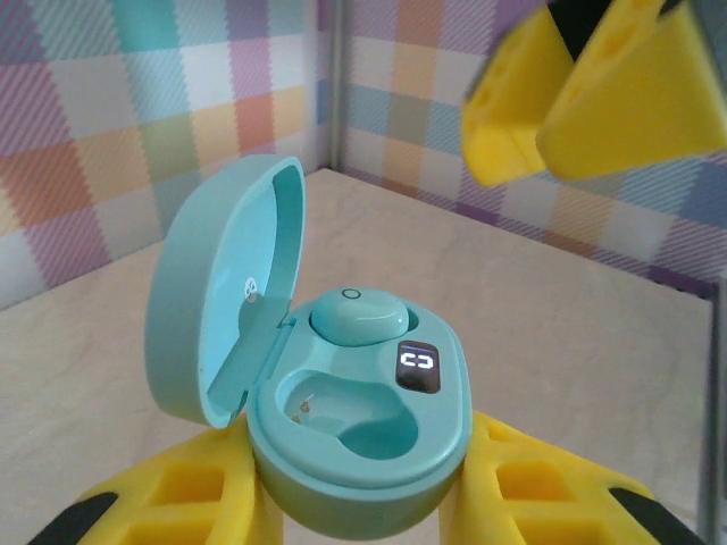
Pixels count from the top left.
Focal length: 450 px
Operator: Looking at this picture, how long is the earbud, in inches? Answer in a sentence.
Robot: I'd put the earbud at 0.8 inches.
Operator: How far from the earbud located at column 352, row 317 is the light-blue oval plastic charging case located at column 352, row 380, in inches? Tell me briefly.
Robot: Just about 0.6 inches.
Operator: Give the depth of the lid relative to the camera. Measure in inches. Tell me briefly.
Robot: Maybe 3.7 inches.
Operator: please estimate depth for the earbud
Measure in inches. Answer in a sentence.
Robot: It's roughly 3.7 inches from the lens.
